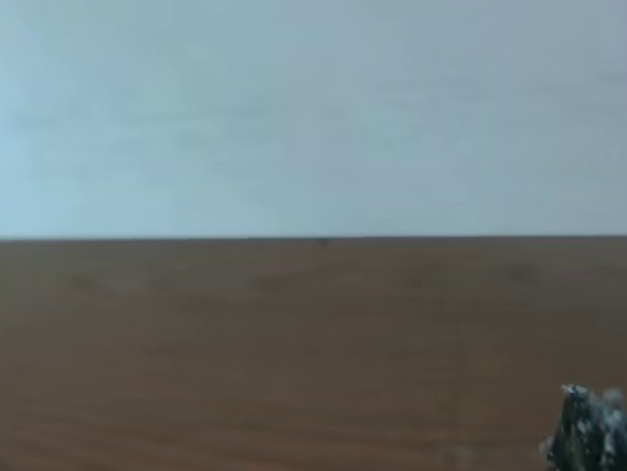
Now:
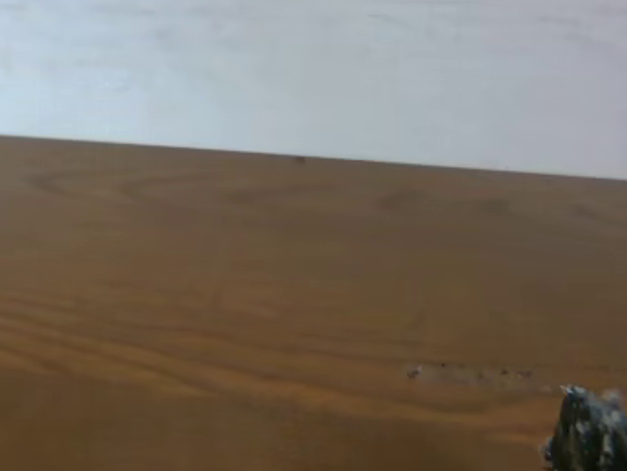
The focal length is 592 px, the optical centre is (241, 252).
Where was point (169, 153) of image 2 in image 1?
[197, 245]
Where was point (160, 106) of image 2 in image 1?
[186, 201]
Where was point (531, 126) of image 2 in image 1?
[547, 192]
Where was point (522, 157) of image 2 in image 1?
[543, 222]
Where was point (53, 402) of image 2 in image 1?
out of view
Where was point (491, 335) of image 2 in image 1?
[527, 409]
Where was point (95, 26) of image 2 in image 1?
[121, 133]
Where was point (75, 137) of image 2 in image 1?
[107, 235]
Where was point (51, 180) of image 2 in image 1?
[87, 280]
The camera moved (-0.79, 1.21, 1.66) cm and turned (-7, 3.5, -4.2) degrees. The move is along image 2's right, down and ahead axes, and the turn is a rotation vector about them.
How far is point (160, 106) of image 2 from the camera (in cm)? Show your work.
In image 1: (186, 201)
Lens distortion: small
With the camera's turn undone = (186, 201) rotated by (7, -3.5, 4.2) degrees = (155, 121)
Shift in y = 121 − 106 = 15 px
Pixels from centre = 121 − 252 = -131 px
Depth = (focal length × move down − pixels from centre × move ahead) / shift = (592 × 1.21 − (-131) × 1.66) / 15 = (716.32 − (-217.46)) / 15 = 933.78 / 15 = 62.3 cm
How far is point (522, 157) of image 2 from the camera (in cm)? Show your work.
In image 1: (543, 222)
Lens distortion: small
With the camera's turn undone = (543, 222) rotated by (7, -3.5, 4.2) degrees = (506, 171)
Shift in x = 506 − 522 = -16 px
Pixels from centre = 506 − 241 = 265 px
Depth = (focal length × move right − pixels from centre × move ahead) / shift = (592 × (-0.79) − 265 × 1.66) / (-16) = (-467.68 − 439.9) / (-16) = -907.58 / (-16) = 56.7 cm
